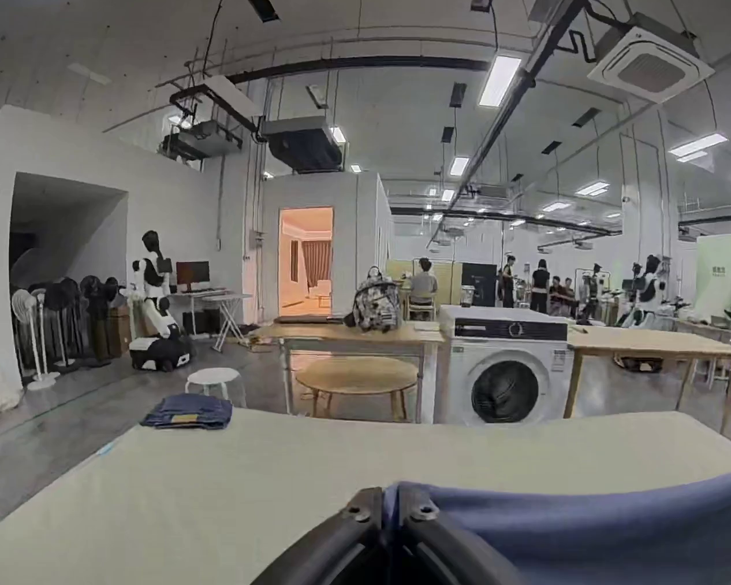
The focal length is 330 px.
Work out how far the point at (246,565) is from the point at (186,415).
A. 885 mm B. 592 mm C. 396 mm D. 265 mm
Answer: B.
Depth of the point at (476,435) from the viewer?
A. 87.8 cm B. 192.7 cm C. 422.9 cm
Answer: A.
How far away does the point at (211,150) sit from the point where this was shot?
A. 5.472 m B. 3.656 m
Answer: A.
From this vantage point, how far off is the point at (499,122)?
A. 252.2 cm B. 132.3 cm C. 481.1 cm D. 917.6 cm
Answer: C.
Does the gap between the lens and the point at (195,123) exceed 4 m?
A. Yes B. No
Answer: A.
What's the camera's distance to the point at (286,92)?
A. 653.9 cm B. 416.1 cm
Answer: A.
